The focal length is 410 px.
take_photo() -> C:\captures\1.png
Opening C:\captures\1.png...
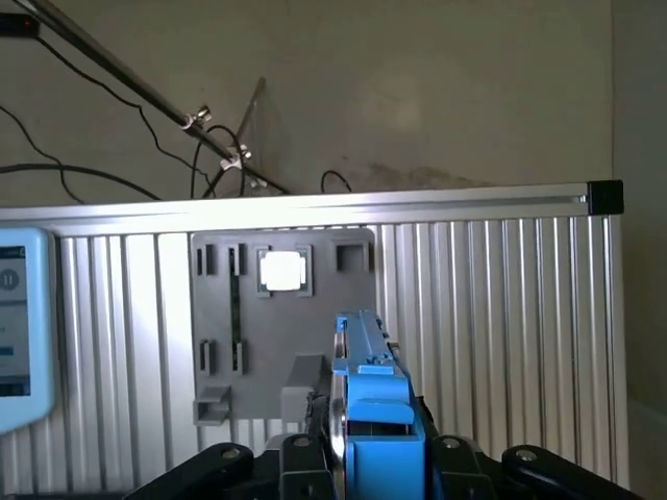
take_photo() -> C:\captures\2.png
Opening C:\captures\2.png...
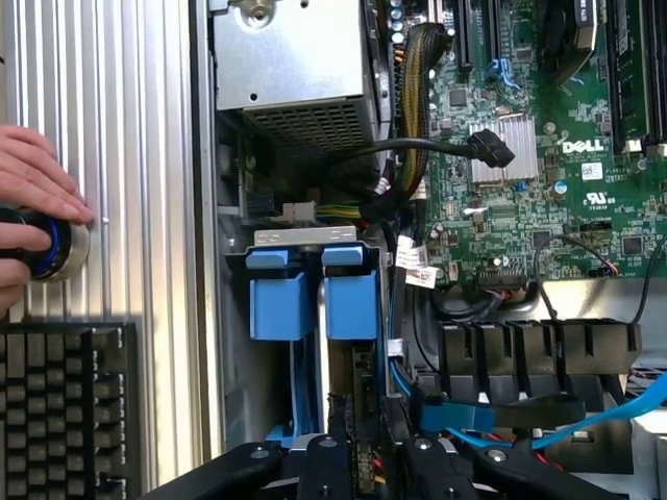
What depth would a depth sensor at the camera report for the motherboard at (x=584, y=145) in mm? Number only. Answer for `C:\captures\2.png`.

286

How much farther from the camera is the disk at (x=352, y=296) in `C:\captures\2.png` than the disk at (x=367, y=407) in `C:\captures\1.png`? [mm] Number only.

70

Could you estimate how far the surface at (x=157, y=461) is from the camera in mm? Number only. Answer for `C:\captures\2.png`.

355

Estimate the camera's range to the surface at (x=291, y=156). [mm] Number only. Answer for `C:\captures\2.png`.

238

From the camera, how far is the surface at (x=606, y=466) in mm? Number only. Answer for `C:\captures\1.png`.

474

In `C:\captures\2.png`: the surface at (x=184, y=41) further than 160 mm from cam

yes

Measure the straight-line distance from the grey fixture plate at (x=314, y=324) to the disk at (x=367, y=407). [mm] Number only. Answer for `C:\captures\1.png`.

369

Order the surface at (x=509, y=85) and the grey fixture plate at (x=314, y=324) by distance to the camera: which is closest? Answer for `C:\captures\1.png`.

grey fixture plate at (x=314, y=324)

